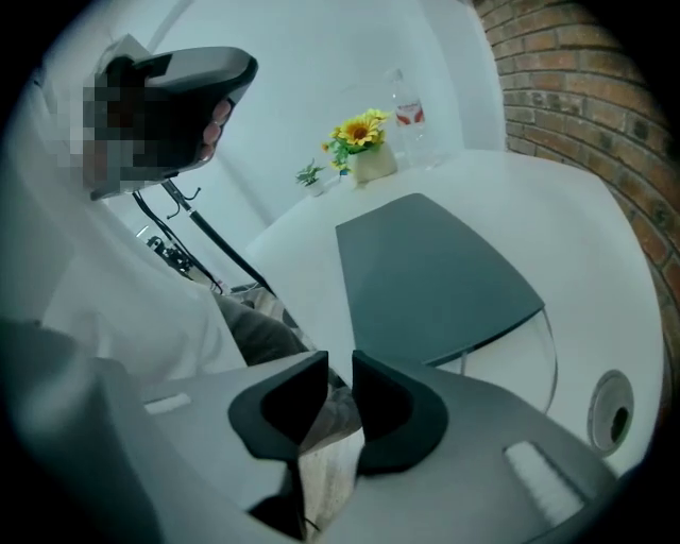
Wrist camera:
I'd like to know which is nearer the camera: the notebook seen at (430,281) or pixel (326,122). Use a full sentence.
Of the two, the notebook seen at (430,281) and pixel (326,122), the one nearest the camera is the notebook seen at (430,281).

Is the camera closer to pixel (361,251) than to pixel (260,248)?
yep

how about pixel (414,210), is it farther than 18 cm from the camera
yep

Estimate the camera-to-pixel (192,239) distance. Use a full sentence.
Pixel (192,239) sits 144.0 cm from the camera.

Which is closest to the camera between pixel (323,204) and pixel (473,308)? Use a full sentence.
Between pixel (323,204) and pixel (473,308), the one closer to the camera is pixel (473,308).

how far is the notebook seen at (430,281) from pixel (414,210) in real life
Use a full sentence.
From pixel (414,210) to the notebook seen at (430,281) it is 13.5 cm.

